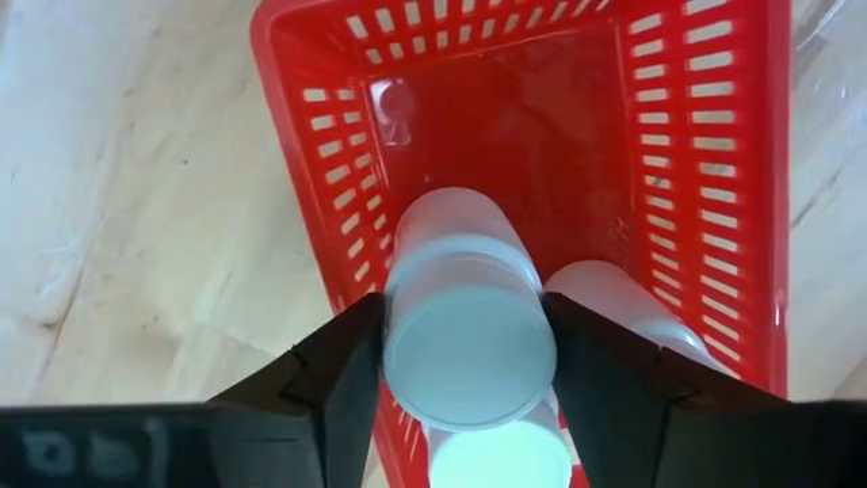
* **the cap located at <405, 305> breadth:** 3 cm
